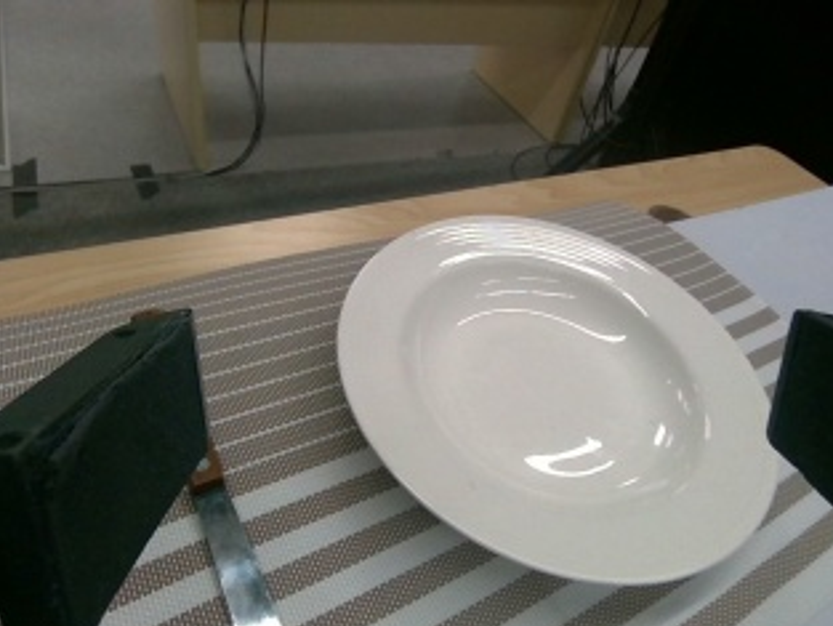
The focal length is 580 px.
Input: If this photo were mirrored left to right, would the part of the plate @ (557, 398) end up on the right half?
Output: No
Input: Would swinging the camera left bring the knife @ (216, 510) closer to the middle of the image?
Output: Yes
